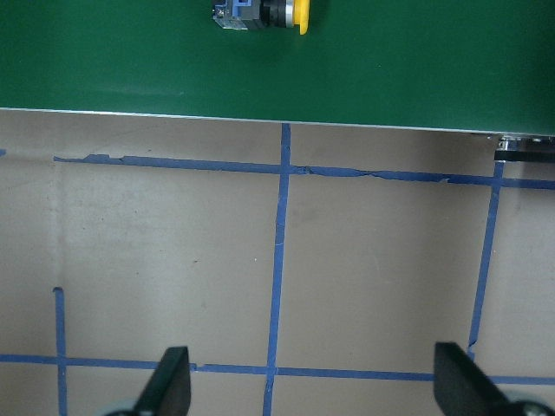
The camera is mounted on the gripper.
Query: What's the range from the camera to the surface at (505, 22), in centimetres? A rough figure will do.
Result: 35 centimetres
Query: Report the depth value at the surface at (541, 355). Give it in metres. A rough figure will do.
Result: 0.49 metres
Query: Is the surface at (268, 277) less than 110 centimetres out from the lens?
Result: yes
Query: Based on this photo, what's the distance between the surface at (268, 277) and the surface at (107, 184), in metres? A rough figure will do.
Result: 0.21 metres
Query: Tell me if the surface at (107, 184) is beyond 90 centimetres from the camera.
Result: no
